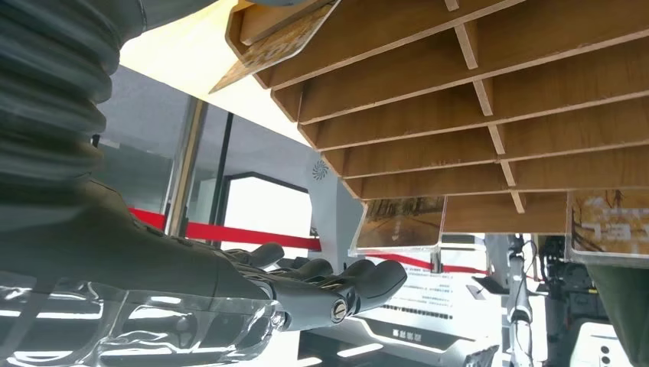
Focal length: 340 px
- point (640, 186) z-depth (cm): 14
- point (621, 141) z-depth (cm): 13
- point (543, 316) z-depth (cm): 148
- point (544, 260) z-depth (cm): 151
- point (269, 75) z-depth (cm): 17
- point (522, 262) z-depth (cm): 153
